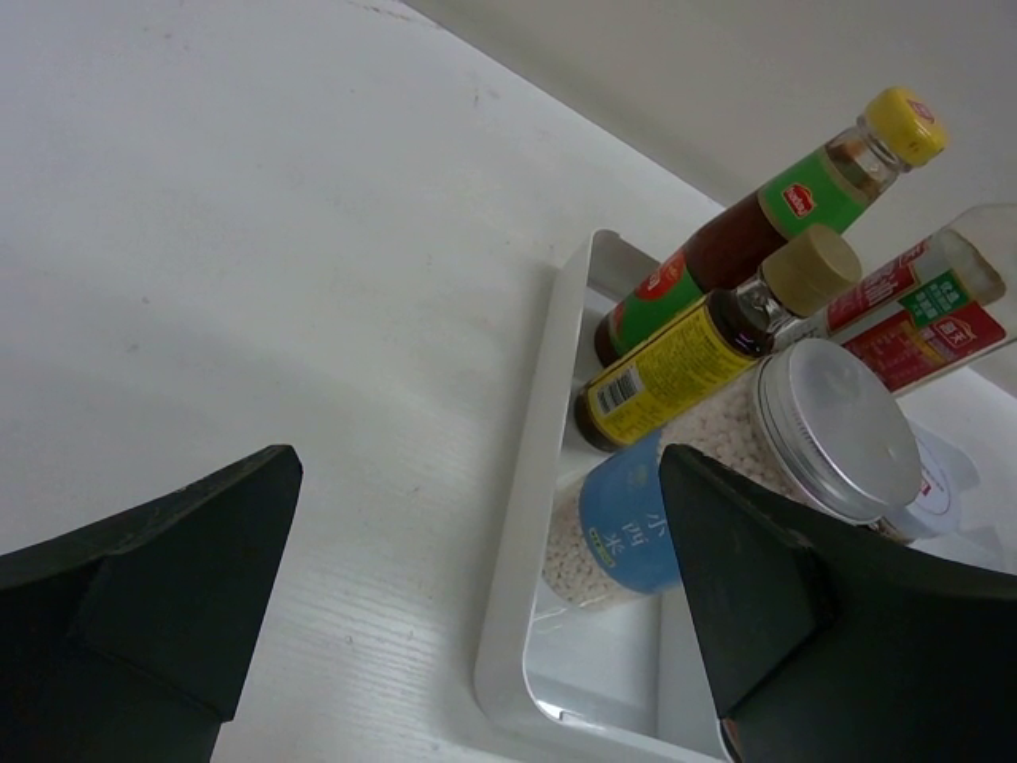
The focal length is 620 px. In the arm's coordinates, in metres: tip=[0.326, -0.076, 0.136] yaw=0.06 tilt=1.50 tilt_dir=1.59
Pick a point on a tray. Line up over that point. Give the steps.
Tray: at (606, 684)
Spot straight below the gripper: (332, 593)
Offset right in the image: about 0.126 m
Offset up in the image: about -0.024 m
Image right, in the arm's axes = (cos(yaw), sin(yaw)) = (cos(0.06), sin(0.06)) = (0.998, 0.060)
Image up, in the arm's axes = (-sin(yaw), cos(yaw)) = (-0.060, 0.998)
Move = offset right * image right + offset up * image up = 0.126 * (0.998, 0.060) + (-0.024) * (-0.060, 0.998) = (0.127, -0.016) m
New position = tip + move = (0.326, -0.076) + (0.127, -0.016) = (0.453, -0.092) m
Length of the move = sqrt(0.127^2 + (-0.016)^2) = 0.128 m
Lined up to begin with (within 0.02 m)? 0.128 >= 0.02, so no
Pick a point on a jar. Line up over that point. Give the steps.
Jar: at (806, 425)
Spot straight below the gripper: (332, 593)
Offset right in the image: about 0.088 m
Offset up in the image: about 0.019 m
Image right, in the arm's axes = (cos(yaw), sin(yaw)) = (cos(0.06), sin(0.06)) = (0.998, 0.060)
Image up, in the arm's axes = (-sin(yaw), cos(yaw)) = (-0.060, 0.998)
Move = offset right * image right + offset up * image up = 0.088 * (0.998, 0.060) + 0.019 * (-0.060, 0.998) = (0.087, 0.024) m
New position = tip + move = (0.326, -0.076) + (0.087, 0.024) = (0.413, -0.052) m
Length of the move = sqrt(0.087^2 + 0.024^2) = 0.090 m
Lined up to begin with (within 0.02 m)? 0.090 >= 0.02, so no
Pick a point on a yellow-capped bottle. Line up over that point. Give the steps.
Yellow-capped bottle: at (831, 186)
Spot straight below the gripper: (332, 593)
Offset right in the image: about 0.142 m
Offset up in the image: about 0.145 m
Image right, in the arm's axes = (cos(yaw), sin(yaw)) = (cos(0.06), sin(0.06)) = (0.998, 0.060)
Image up, in the arm's axes = (-sin(yaw), cos(yaw)) = (-0.060, 0.998)
Move = offset right * image right + offset up * image up = 0.142 * (0.998, 0.060) + 0.145 * (-0.060, 0.998) = (0.133, 0.153) m
New position = tip + move = (0.326, -0.076) + (0.133, 0.153) = (0.459, 0.077) m
Length of the move = sqrt(0.133^2 + 0.153^2) = 0.203 m
Lined up to begin with (within 0.02 m)? 0.203 >= 0.02, so no
